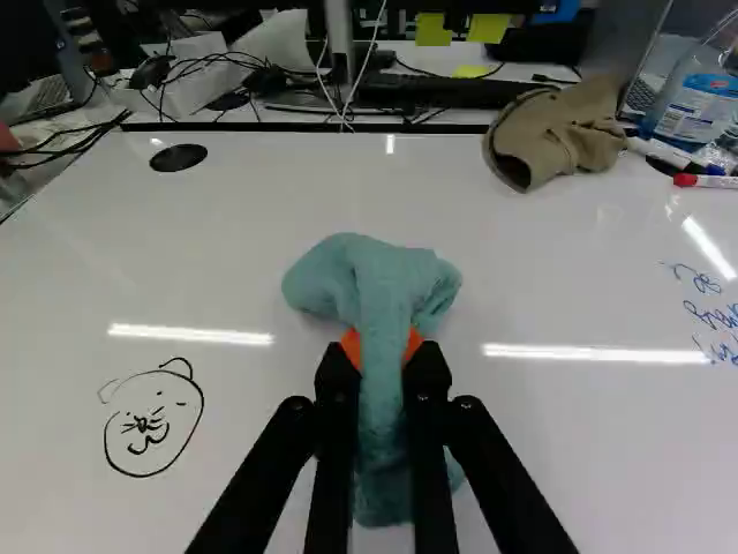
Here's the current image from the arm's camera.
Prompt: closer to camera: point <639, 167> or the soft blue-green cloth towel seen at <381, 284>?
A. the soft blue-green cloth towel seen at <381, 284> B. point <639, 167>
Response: A

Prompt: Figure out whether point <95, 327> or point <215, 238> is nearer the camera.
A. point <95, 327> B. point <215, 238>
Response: A

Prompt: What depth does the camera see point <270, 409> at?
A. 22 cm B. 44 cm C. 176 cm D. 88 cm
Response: A

